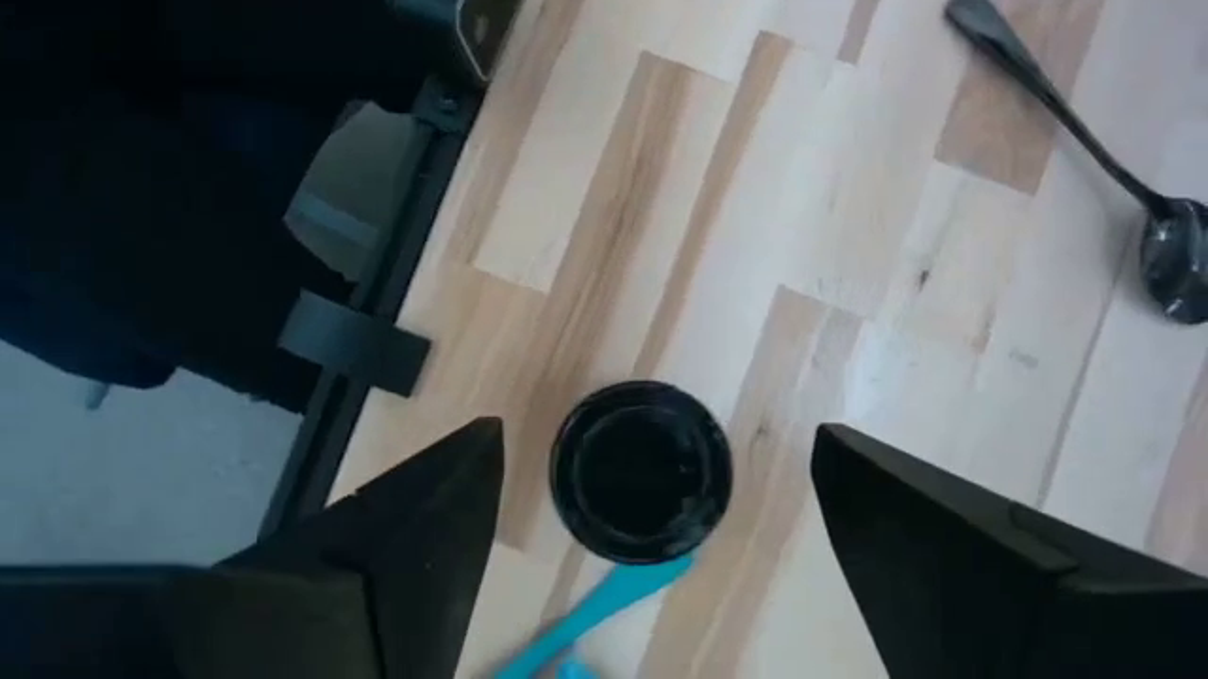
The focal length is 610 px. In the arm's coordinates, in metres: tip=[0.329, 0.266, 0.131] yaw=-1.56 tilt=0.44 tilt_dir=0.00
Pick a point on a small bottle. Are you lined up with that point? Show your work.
Small bottle: at (642, 470)
Going straight down, the gripper lands at: (648, 432)
Gap right in the picture ≈ -0.002 m
Gap up in the picture ≈ -0.009 m
Picture right, in the arm's axes = (cos(yaw), sin(yaw)) = (cos(-1.56), sin(-1.56)) = (0.011, -1.000)
Picture up, in the arm's axes = (-sin(yaw), cos(yaw)) = (1.000, 0.011)
Move = gap right * picture right + gap up * picture up = -0.002 * (0.011, -1.000) + (-0.009) * (1.000, 0.011) = (-0.009, 0.002) m
Goal = tip + move = (0.329, 0.266) + (-0.009, 0.002) = (0.320, 0.268) m
Length of the move = sqrt((-0.009)^2 + 0.002^2) = 0.009 m
Lined up (within 0.02 m)? 0.009 < 0.02, so yes
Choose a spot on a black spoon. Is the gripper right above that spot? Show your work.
Black spoon: at (1076, 114)
Going straight down, the gripper lands at: (648, 432)
Gap right in the picture ≈ 0.189 m
Gap up in the picture ≈ 0.129 m
Picture right, in the arm's axes = (cos(yaw), sin(yaw)) = (cos(-1.56), sin(-1.56)) = (0.011, -1.000)
Picture up, in the arm's axes = (-sin(yaw), cos(yaw)) = (1.000, 0.011)
Move = gap right * picture right + gap up * picture up = 0.189 * (0.011, -1.000) + 0.129 * (1.000, 0.011) = (0.131, -0.188) m
Goal = tip + move = (0.329, 0.266) + (0.131, -0.188) = (0.460, 0.078) m
Length of the move = sqrt(0.131^2 + (-0.188)^2) = 0.229 m
Lined up (within 0.02 m)? 0.229 >= 0.02, so no
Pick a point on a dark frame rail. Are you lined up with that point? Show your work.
Dark frame rail: at (391, 268)
Going straight down, the gripper lands at: (648, 432)
Gap right in the picture ≈ -0.098 m
Gap up in the picture ≈ 0.061 m
Picture right, in the arm's axes = (cos(yaw), sin(yaw)) = (cos(-1.56), sin(-1.56)) = (0.011, -1.000)
Picture up, in the arm's axes = (-sin(yaw), cos(yaw)) = (1.000, 0.011)
Move = gap right * picture right + gap up * picture up = -0.098 * (0.011, -1.000) + 0.061 * (1.000, 0.011) = (0.060, 0.099) m
Goal = tip + move = (0.329, 0.266) + (0.060, 0.099) = (0.389, 0.365) m
Length of the move = sqrt(0.060^2 + 0.099^2) = 0.116 m
Lined up (within 0.02 m)? 0.116 >= 0.02, so no
